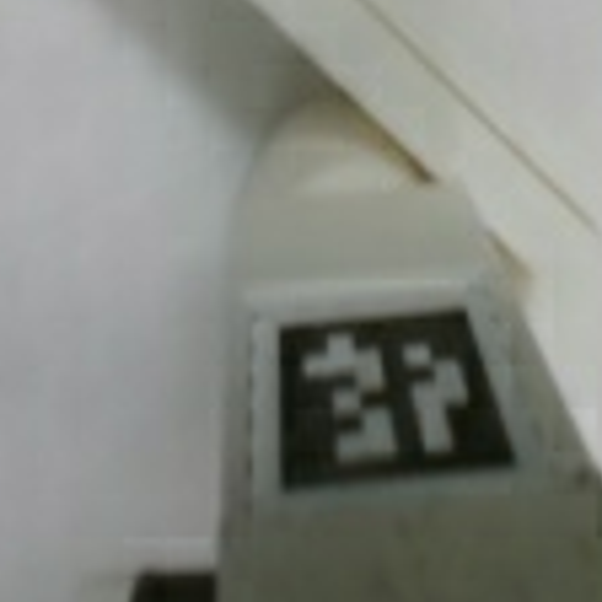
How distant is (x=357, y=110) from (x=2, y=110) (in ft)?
0.191

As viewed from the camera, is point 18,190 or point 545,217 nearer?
point 545,217

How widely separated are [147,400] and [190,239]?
0.017m

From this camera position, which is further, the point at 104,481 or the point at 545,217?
the point at 104,481

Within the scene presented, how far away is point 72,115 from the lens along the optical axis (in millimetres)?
135

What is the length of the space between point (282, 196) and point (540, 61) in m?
0.037

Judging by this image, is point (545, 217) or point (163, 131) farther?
point (163, 131)

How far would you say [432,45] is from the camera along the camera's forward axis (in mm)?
110

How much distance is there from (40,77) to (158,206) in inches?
0.84

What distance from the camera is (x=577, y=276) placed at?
4.64 inches

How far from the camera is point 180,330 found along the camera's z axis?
5.63 inches

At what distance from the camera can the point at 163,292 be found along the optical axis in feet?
0.464

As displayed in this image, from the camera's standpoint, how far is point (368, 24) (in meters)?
0.109

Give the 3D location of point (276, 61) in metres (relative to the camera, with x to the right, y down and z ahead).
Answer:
(-0.004, -0.022, 0.135)

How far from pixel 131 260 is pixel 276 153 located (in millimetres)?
32

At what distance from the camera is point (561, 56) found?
11.1 centimetres

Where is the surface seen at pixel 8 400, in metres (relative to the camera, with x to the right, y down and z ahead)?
(-0.048, 0.009, 0.144)

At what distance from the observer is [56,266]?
0.458ft

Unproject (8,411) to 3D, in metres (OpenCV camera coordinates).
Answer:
(-0.048, 0.010, 0.144)

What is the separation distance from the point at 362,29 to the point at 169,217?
0.044m

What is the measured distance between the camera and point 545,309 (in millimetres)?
118
